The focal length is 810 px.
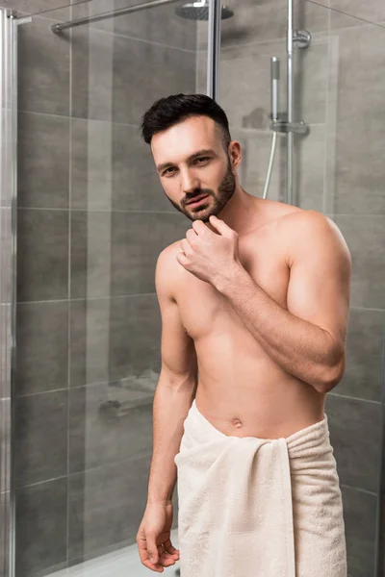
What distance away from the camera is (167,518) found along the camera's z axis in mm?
1702

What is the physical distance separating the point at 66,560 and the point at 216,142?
1.28 m

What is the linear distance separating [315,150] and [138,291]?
22.7 inches

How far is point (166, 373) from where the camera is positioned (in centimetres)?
170

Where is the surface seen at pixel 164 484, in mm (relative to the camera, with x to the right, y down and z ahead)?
(-60, 412, 1696)

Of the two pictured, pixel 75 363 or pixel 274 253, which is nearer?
pixel 274 253

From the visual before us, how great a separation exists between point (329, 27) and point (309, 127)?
25 centimetres

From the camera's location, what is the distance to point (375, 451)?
2.18 metres

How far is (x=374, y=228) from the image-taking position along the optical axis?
2072 mm

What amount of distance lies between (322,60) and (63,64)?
25.8 inches

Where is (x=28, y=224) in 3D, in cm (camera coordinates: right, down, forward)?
(-44, -17, 214)

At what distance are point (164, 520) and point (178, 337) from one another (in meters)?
0.39

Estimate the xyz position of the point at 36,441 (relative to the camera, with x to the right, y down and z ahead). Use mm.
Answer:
(-428, 420, 2203)

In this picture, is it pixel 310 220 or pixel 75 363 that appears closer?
pixel 310 220

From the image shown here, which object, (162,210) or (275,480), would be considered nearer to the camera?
(275,480)

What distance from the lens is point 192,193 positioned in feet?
4.70

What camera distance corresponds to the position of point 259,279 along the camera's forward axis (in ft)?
4.83

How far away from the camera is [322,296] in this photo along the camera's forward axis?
1.38 metres

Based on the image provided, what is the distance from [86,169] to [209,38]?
46 cm

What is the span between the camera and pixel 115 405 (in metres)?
2.12

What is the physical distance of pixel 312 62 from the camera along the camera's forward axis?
1990mm
